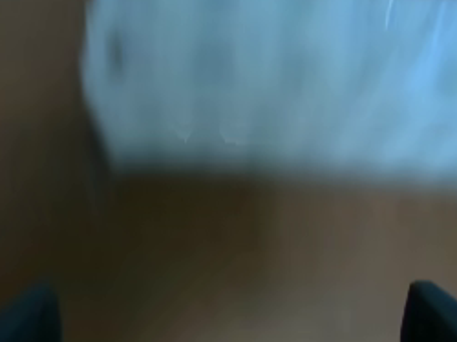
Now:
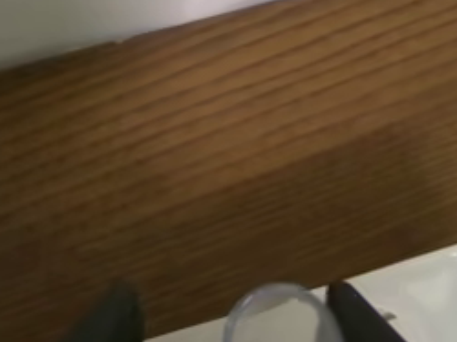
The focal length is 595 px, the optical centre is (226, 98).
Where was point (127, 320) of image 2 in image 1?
on the gripper
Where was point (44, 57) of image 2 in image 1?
out of view
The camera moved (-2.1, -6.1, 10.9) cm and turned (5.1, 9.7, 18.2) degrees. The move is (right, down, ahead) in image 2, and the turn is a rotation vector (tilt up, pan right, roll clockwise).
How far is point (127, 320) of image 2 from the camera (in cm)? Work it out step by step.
Match in image 1: it moves with the camera, so can't triangulate
Depth ≈ 8.7 cm
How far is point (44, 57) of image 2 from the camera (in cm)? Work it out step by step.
Match in image 1: out of view, so can't triangulate
Depth ≈ 25.7 cm
